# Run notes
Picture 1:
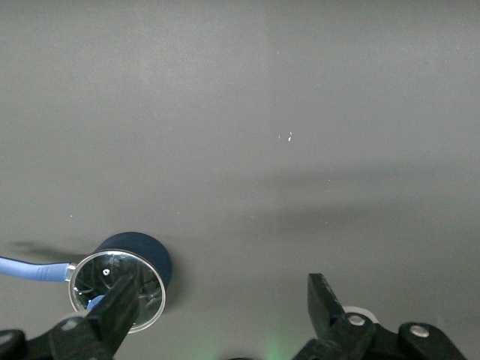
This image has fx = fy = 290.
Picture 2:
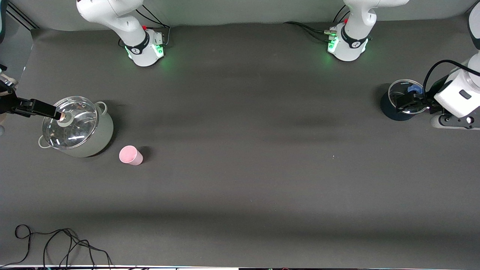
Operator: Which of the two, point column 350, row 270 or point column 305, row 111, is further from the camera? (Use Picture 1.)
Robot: Point column 350, row 270
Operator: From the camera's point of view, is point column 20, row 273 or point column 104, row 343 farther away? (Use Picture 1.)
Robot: Point column 20, row 273
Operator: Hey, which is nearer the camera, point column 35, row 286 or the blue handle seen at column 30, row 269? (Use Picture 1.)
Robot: The blue handle seen at column 30, row 269
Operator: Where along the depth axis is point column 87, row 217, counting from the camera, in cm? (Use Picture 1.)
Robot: 56.9cm
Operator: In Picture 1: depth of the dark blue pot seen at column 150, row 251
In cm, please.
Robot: 54.5cm
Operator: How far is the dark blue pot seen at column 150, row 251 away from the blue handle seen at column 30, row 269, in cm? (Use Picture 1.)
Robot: 20.1cm
